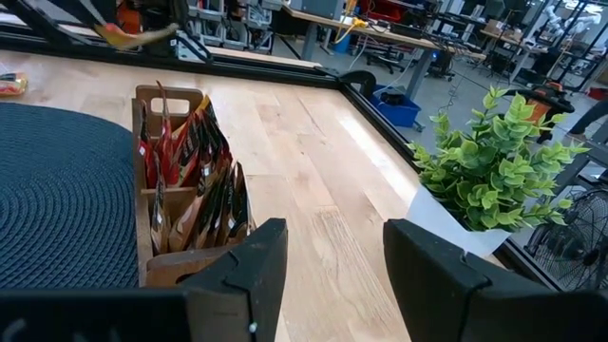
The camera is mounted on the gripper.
Compare the spot at (436, 77) with the spot at (312, 27): which one is closer to the camera?
a) the spot at (436, 77)
b) the spot at (312, 27)
Answer:
b
What's the depth to the spot at (559, 148)?
a) 12.7 centimetres
b) 20.3 centimetres
Answer:
b
What's the distance to the spot at (311, 302) from the camera position?
a) 11.0 centimetres
b) 23.8 centimetres
c) 51.4 centimetres
Answer:
b
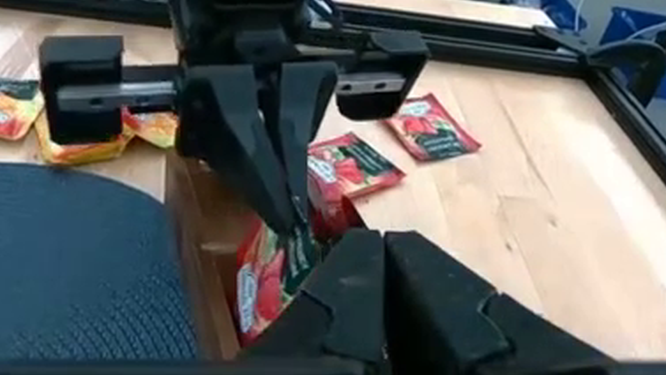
Compare the spot at (9, 181) with the spot at (594, 11): which one is closer to the camera?
a) the spot at (594, 11)
b) the spot at (9, 181)
Answer:
b
What's the depth to the spot at (566, 124)?
a) 113.9 centimetres
b) 530.9 centimetres
c) 245.9 centimetres
d) 52.8 centimetres
Answer:
d
What's the distance to the spot at (592, 91) from the camera position?
a) 39.6 centimetres
b) 58.8 centimetres
c) 87.5 centimetres
Answer:
b
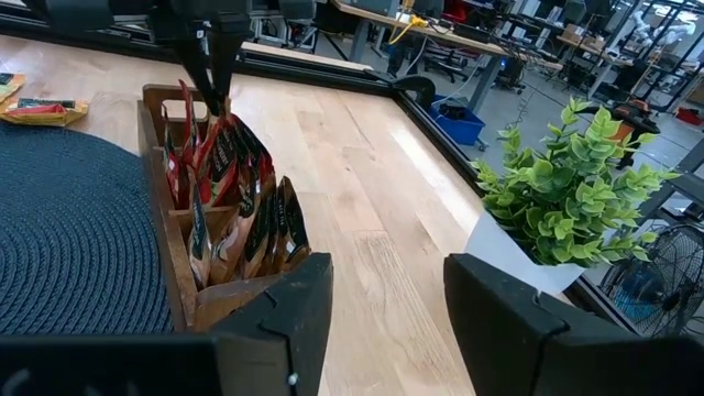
Compare the spot at (365, 244) with the spot at (430, 25): which one is closer to the camera?
a) the spot at (430, 25)
b) the spot at (365, 244)
Answer:
b
What's the depth to the spot at (345, 109)?
a) 91.5 centimetres
b) 21.3 centimetres
c) 56.3 centimetres
d) 34.6 centimetres
Answer:
c
What's the distance to the spot at (529, 220) from the camera position?
a) 11.2 centimetres
b) 24.5 centimetres
Answer:
b
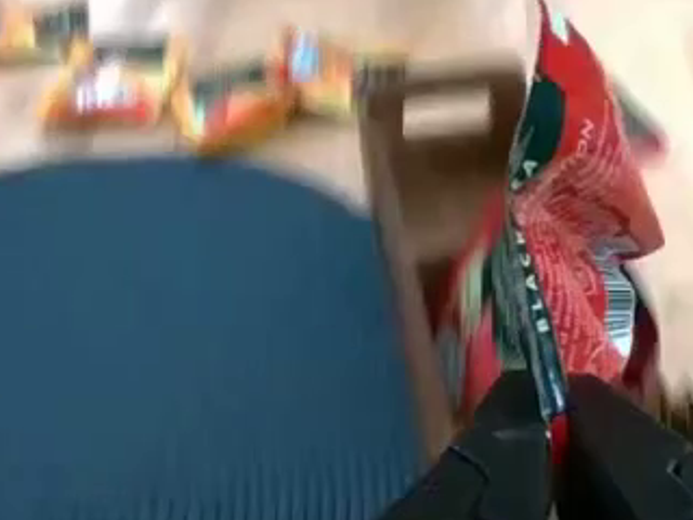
Compare the spot at (382, 148) with the spot at (83, 200): which one is closer to the camera?
a) the spot at (83, 200)
b) the spot at (382, 148)
Answer:
b
What's the depth to the spot at (414, 410)?
a) 42.7 centimetres
b) 26.6 centimetres
Answer:
b
What's the distance to the spot at (83, 438) from the camera position?
a) 10.6 centimetres
b) 6.5 centimetres
c) 17.2 centimetres
d) 28.1 centimetres
Answer:
d
